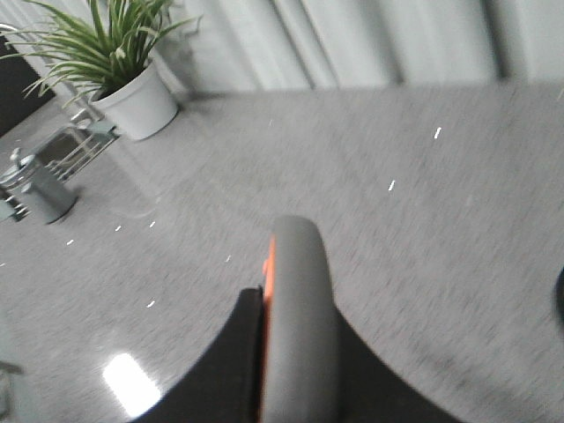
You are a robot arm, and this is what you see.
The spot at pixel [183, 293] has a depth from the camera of 21.4 in.
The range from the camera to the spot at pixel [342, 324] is 3.6 in.
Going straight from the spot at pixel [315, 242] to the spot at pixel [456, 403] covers 10.9 in.
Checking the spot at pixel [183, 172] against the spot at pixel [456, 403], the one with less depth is the spot at pixel [456, 403].
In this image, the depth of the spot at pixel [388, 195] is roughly 19.6 in.
